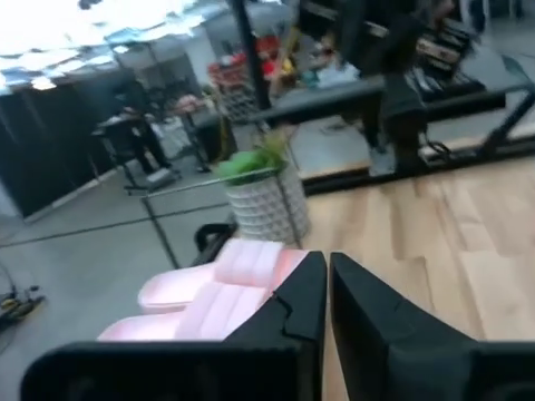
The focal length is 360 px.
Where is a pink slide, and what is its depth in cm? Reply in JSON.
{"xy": [203, 300], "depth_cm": 36.8}
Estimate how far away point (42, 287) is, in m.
2.83
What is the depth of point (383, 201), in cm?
65.6
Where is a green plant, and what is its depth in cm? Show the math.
Position in the image: (247, 162)
Endpoints: (246, 150), (263, 179)
Size in pixels = √((263 - 246)² + (179 - 150)²) = 34 px
Physical size ≈ 6.0 cm
Depth = focal length · physical size / size in pixels = 360 · 6.0 / 34 = 63.5 cm
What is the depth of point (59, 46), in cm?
409.8
